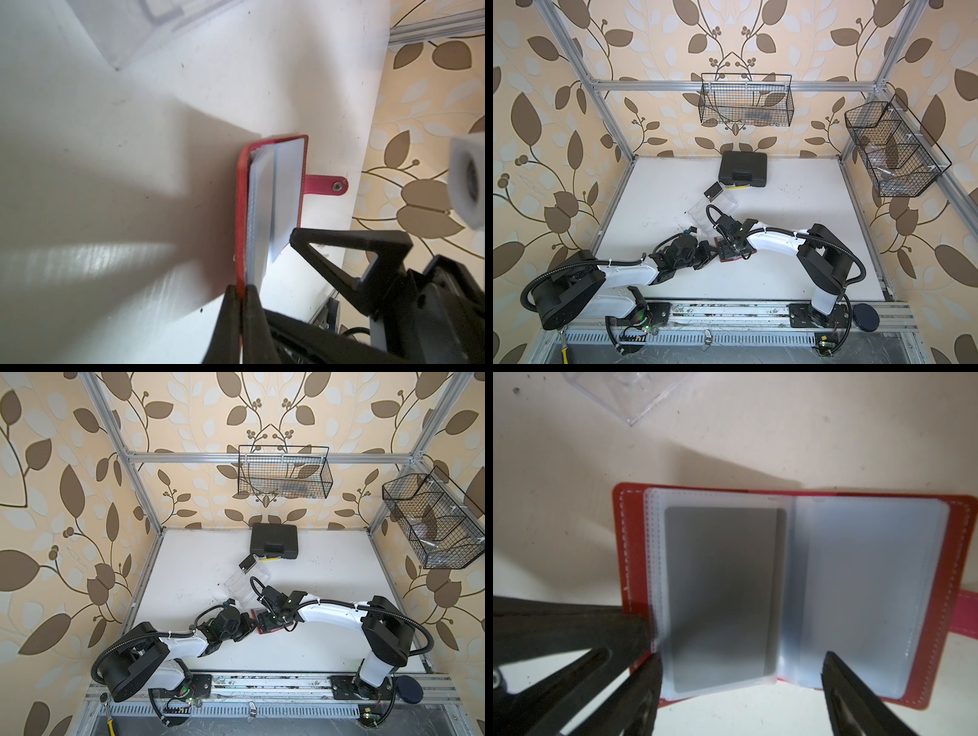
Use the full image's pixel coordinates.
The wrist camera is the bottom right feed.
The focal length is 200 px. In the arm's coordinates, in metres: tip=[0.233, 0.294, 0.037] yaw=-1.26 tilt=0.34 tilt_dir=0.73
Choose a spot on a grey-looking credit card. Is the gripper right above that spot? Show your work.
Grey-looking credit card: pixel (720, 592)
Going straight down, the gripper lands at: (742, 649)
Offset right in the picture ≈ -0.011 m
Offset up in the picture ≈ 0.031 m
Picture right, in the arm's axes = (cos(yaw), sin(yaw)) = (cos(-1.26), sin(-1.26)) = (0.306, -0.952)
Picture up, in the arm's axes = (-sin(yaw), cos(yaw)) = (0.952, 0.306)
Move = offset right × picture right + offset up × picture up = -0.011 × (0.306, -0.952) + 0.031 × (0.952, 0.306) = (0.026, 0.020) m
Goal = tip + move = (0.233, 0.294) + (0.026, 0.020) = (0.259, 0.314) m
Length of the move = √(0.026² + 0.020²) = 0.033 m
Lined up (within 0.02 m)? 0.033 ≥ 0.02, so no
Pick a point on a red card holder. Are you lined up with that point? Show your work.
Red card holder: pixel (959, 548)
Going straight down, the gripper lands at: (742, 649)
Offset right in the picture ≈ 0.098 m
Offset up in the picture ≈ 0.051 m
Picture right, in the arm's axes = (cos(yaw), sin(yaw)) = (cos(-1.26), sin(-1.26)) = (0.306, -0.952)
Picture up, in the arm's axes = (-sin(yaw), cos(yaw)) = (0.952, 0.306)
Move = offset right × picture right + offset up × picture up = 0.098 × (0.306, -0.952) + 0.051 × (0.952, 0.306) = (0.079, -0.078) m
Goal = tip + move = (0.233, 0.294) + (0.079, -0.078) = (0.312, 0.216) m
Length of the move = √(0.079² + (-0.078)²) = 0.111 m
Lined up (within 0.02 m)? 0.111 ≥ 0.02, so no
